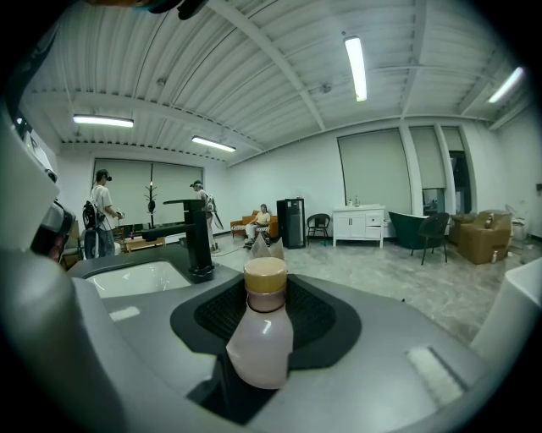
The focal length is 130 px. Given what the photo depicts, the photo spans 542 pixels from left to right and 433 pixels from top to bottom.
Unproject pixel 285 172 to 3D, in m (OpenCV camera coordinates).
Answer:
(0.427, -1.165, 3.446)

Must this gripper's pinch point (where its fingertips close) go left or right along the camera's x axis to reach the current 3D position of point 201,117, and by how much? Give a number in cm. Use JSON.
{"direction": "left", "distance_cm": 136.2}

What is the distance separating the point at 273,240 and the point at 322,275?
1.780m

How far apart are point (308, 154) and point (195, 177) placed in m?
3.694

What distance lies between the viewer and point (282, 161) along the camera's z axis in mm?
3471

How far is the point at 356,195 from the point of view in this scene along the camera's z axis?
247.5 cm

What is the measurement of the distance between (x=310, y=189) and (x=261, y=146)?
75.24 inches

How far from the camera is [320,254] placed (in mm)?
2047

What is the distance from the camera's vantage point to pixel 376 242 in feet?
7.154

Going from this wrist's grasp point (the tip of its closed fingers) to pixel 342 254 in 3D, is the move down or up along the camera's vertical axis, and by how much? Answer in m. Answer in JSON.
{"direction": "down", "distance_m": 0.612}

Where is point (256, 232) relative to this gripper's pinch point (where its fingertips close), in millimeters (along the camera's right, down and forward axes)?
(-370, 407, 3248)

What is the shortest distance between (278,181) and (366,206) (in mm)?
2331

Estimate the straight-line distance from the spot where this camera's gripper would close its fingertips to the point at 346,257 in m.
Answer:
2.170

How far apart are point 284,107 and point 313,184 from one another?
184.8 cm

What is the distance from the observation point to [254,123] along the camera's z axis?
8.175 feet

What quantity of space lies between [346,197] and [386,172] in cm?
107.7

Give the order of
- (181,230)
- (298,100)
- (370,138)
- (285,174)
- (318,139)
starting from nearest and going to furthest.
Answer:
(181,230)
(298,100)
(370,138)
(318,139)
(285,174)

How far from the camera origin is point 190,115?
184.0 cm

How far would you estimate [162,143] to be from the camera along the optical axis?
2514 mm

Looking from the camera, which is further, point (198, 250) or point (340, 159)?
point (340, 159)

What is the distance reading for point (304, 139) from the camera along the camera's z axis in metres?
3.060

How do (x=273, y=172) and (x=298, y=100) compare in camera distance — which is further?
(x=273, y=172)

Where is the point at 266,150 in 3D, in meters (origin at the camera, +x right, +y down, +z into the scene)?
(-0.120, -1.887, 3.548)

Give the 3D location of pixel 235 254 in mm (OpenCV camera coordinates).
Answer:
(-679, 792, 2413)

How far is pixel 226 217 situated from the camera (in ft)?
15.650

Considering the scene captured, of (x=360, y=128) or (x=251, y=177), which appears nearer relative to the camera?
(x=360, y=128)

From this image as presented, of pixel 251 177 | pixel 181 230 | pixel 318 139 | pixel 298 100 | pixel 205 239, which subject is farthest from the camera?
pixel 251 177
